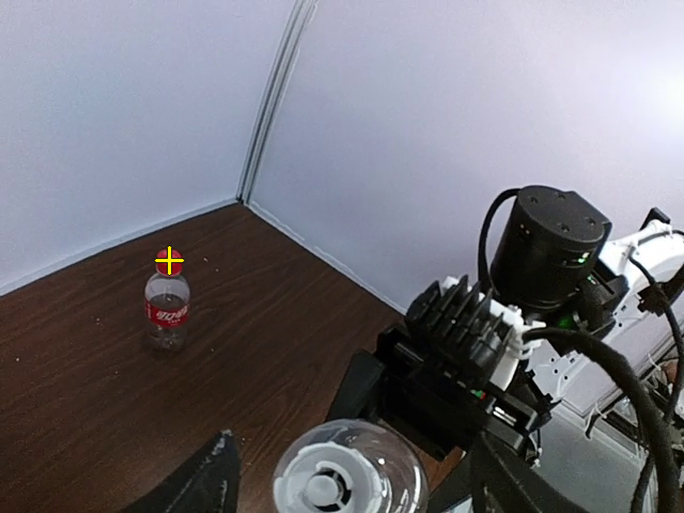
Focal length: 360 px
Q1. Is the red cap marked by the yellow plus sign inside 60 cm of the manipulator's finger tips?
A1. yes

